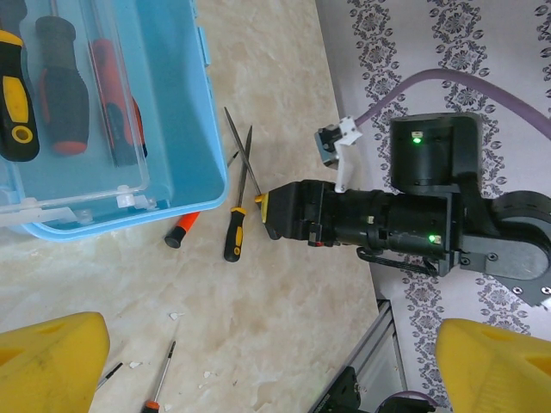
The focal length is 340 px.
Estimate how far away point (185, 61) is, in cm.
29.0
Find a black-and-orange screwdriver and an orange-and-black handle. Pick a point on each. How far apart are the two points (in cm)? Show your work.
Black-and-orange screwdriver: pixel (64, 92), depth: about 24.1 cm
Orange-and-black handle: pixel (20, 146), depth: about 16.3 cm
Difference across the image: about 6.0 cm
Depth difference = 24.1 - 16.3 = 7.8 cm
Distance = sqrt(difference across the image^2 + depth difference^2) = sqrt(6.0^2 + 7.8^2) = 9.8 cm
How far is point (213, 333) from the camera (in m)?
0.345
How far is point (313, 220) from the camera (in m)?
0.330
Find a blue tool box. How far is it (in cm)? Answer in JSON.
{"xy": [121, 193], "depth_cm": 19.0}
